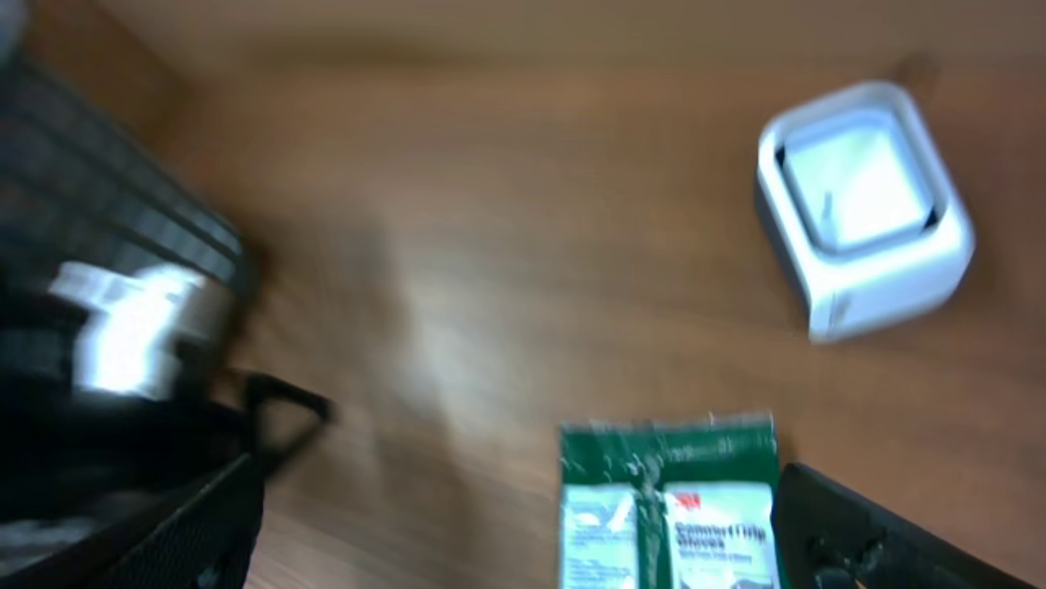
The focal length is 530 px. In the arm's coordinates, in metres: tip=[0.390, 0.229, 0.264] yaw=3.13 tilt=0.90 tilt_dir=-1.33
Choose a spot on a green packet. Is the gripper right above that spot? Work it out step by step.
Green packet: pixel (670, 485)
Where the gripper would land: (646, 525)
Offset right in the picture ≈ 0.017 m
Offset up in the picture ≈ 0.023 m
Picture right, in the arm's axes = (cos(yaw), sin(yaw)) = (cos(3.13), sin(3.13)) = (-1.000, 0.012)
Picture up, in the arm's axes = (-sin(yaw), cos(yaw)) = (-0.012, -1.000)
Move = offset right × picture right + offset up × picture up = 0.017 × (-1.000, 0.012) + 0.023 × (-0.012, -1.000) = (-0.017, -0.023) m
New position = tip + move = (0.390, 0.229) + (-0.017, -0.023) = (0.373, 0.206) m
Distance to move = √((-0.017)² + (-0.023)²) = 0.029 m
Lined up (within 0.02 m)? 0.029 ≥ 0.02, so no
